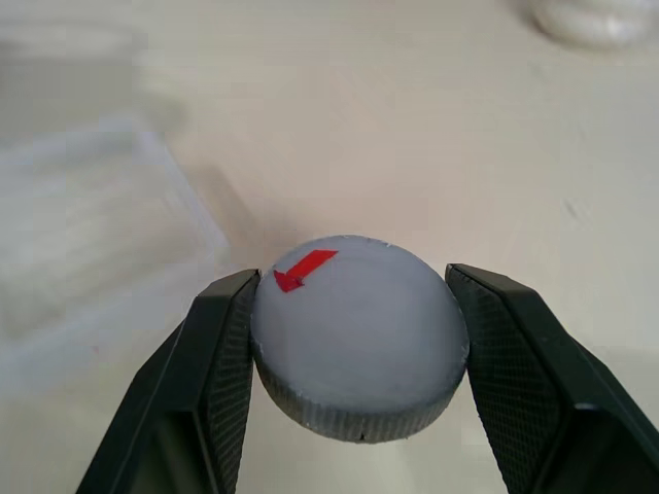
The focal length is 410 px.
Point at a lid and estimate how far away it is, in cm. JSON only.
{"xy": [358, 331], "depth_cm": 8.2}
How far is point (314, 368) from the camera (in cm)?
7.7
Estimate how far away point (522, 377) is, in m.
0.07
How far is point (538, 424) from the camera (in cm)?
6.3
